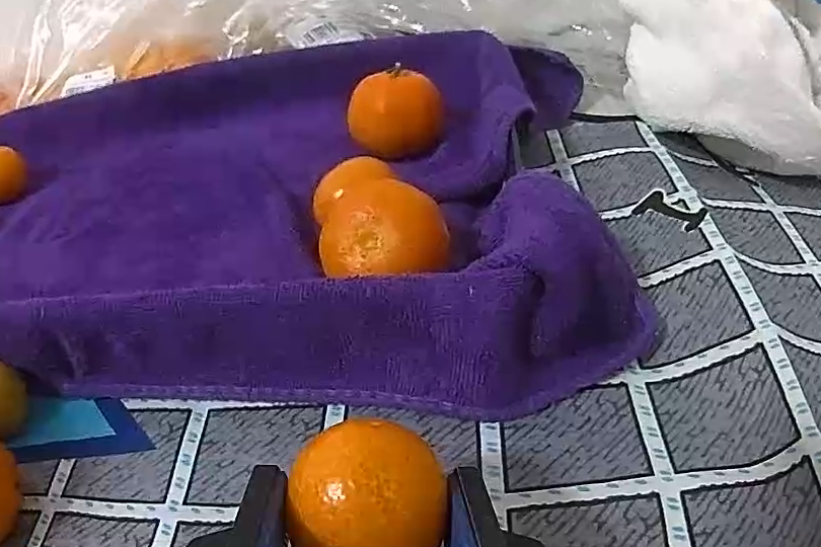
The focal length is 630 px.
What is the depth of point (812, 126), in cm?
19.3
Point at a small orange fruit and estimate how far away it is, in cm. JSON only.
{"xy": [367, 493], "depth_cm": 10.3}
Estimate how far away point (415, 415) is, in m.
0.171
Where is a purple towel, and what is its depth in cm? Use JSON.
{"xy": [153, 260], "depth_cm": 24.3}
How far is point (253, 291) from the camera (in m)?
0.165
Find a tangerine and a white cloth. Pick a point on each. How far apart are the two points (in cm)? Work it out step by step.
Tangerine: pixel (395, 109), depth ~ 25.3 cm
White cloth: pixel (734, 55), depth ~ 20.1 cm
Offset across the image ~ 13.5 cm
Depth offset = 25.3 - 20.1 = 5.2 cm
Distance = sqrt(offset across the image**2 + depth offset**2) = sqrt(13.5**2 + 5.2**2) = 14.5 cm
